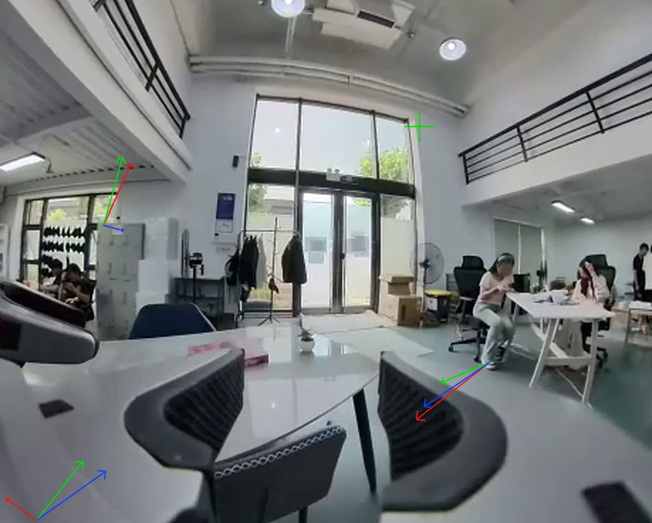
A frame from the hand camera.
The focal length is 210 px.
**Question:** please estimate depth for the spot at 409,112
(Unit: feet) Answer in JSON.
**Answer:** {"answer_ft": 13.4}

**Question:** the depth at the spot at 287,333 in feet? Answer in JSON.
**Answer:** {"answer_ft": 3.2}

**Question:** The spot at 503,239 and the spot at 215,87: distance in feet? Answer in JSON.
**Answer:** {"answer_ft": 24.7}

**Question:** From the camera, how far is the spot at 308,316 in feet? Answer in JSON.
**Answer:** {"answer_ft": 12.3}

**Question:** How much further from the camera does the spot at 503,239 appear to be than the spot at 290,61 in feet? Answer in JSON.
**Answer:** {"answer_ft": 5.4}

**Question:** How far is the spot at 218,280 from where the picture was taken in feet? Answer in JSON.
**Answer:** {"answer_ft": 9.9}

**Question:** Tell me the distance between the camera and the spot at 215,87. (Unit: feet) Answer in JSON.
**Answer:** {"answer_ft": 10.4}

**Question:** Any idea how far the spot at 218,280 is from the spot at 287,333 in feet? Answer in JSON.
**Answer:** {"answer_ft": 8.3}

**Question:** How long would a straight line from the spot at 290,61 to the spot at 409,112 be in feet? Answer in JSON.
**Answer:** {"answer_ft": 9.2}

